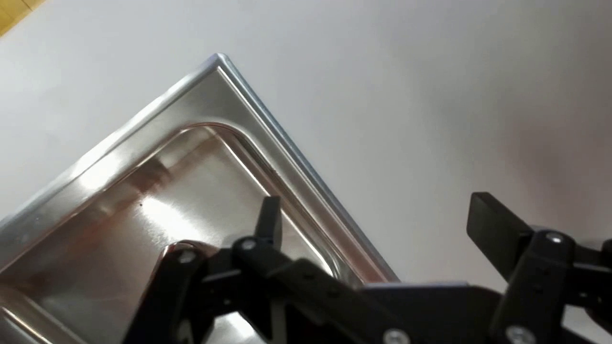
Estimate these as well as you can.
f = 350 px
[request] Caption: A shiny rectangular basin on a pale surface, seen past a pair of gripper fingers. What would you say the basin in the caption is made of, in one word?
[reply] Metal
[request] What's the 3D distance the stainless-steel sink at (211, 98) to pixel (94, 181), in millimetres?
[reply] 134mm
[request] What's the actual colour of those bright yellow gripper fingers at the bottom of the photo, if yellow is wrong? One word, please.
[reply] Black
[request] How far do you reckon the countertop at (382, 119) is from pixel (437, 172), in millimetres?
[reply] 85mm
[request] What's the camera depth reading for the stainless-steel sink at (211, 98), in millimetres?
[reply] 318mm
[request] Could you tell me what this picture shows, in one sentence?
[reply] A black robotic gripper hovers over a shiny metal tray or basin with a raised rim, set on a smooth light grey surface.
